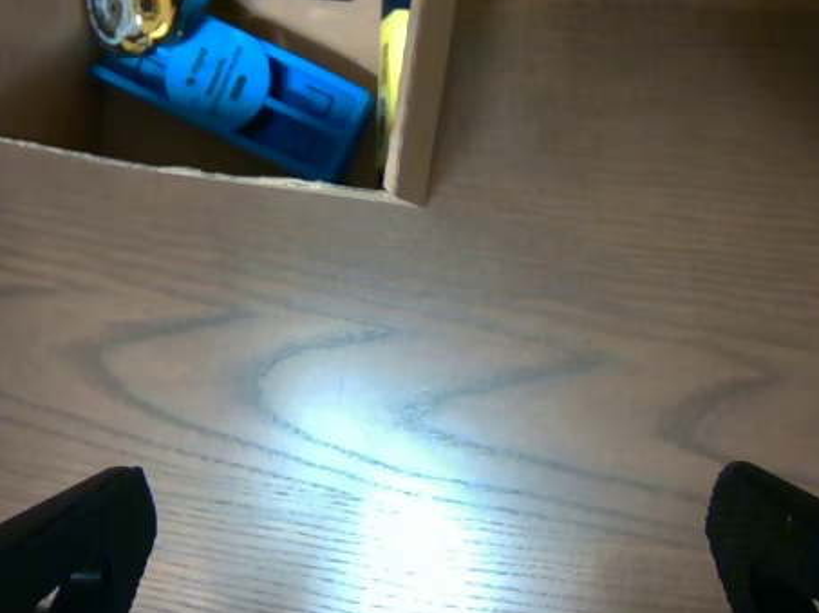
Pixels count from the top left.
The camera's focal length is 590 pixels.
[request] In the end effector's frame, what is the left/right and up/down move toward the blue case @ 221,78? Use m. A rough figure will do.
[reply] To line the gripper up with the blue case @ 221,78 in its own frame, it should move 0.10 m left and 0.05 m up.
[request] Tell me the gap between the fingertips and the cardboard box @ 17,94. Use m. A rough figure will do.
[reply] The fingertips are 0.28 m from the cardboard box @ 17,94.
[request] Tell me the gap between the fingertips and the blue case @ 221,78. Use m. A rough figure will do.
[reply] The fingertips are 0.26 m from the blue case @ 221,78.
